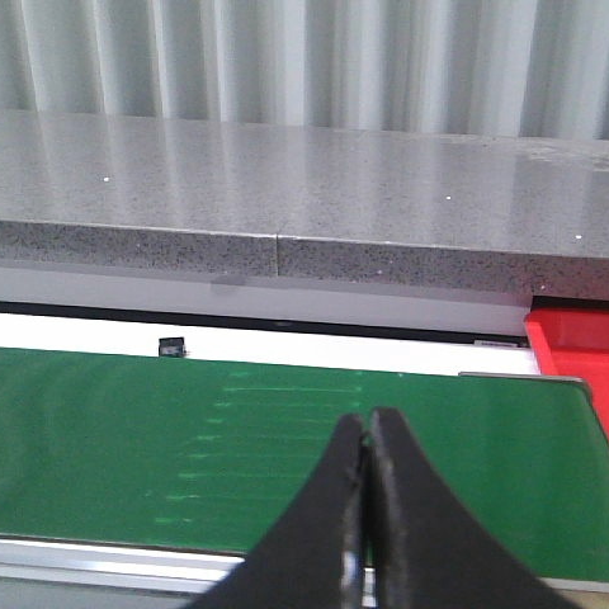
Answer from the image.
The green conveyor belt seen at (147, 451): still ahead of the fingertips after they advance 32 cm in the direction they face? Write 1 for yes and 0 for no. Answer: 0
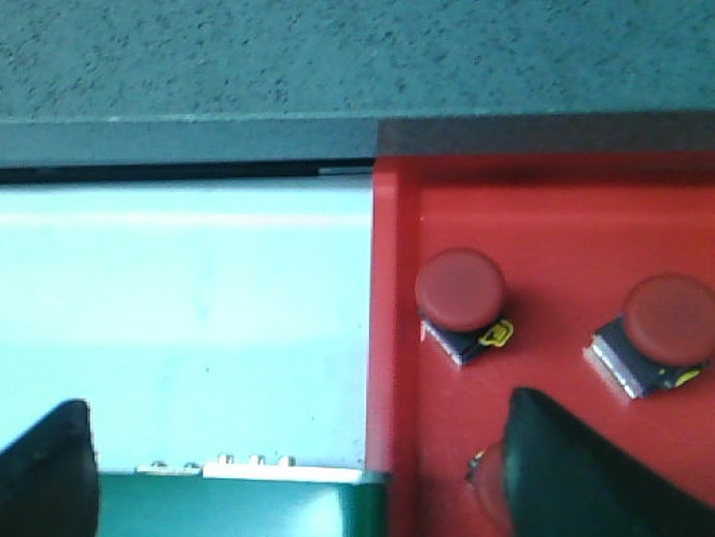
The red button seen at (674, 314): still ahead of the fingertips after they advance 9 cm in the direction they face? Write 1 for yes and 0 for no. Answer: 1
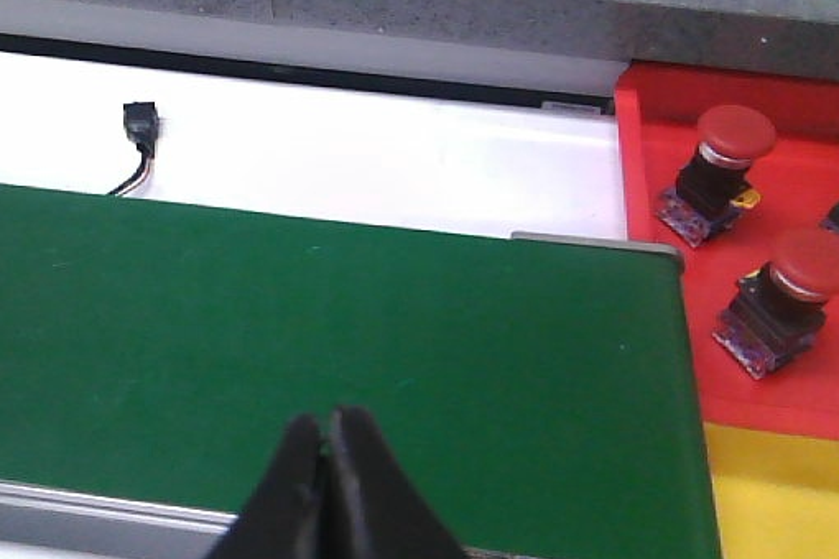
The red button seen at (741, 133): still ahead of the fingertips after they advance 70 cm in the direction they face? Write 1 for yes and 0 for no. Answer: 0
